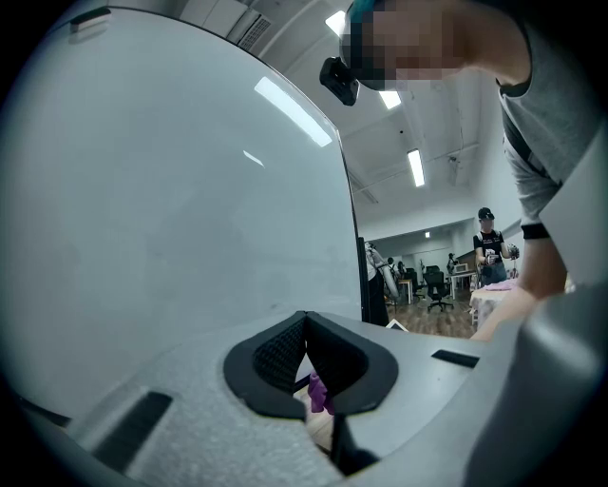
Need the farther of the point at (293, 189) and the point at (231, 322) from the camera.
The point at (293, 189).

how far away is the point at (427, 277) from the camera in this shot
Give it in m. A rough figure will do.
2.3m.

How far is the point at (397, 120) from where the picture was taken? Give it in m. A rough figure will do.
1.8m.

